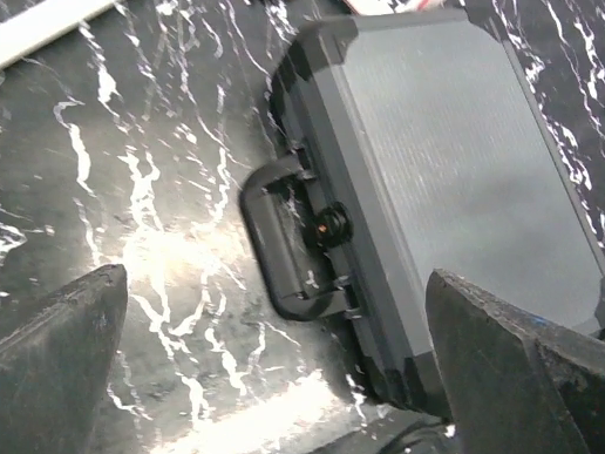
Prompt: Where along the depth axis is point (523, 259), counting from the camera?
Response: around 0.412 meters

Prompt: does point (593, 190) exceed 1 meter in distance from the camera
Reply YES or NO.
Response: NO

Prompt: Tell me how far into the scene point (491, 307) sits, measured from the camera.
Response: around 0.112 meters

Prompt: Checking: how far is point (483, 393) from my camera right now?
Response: around 0.110 meters

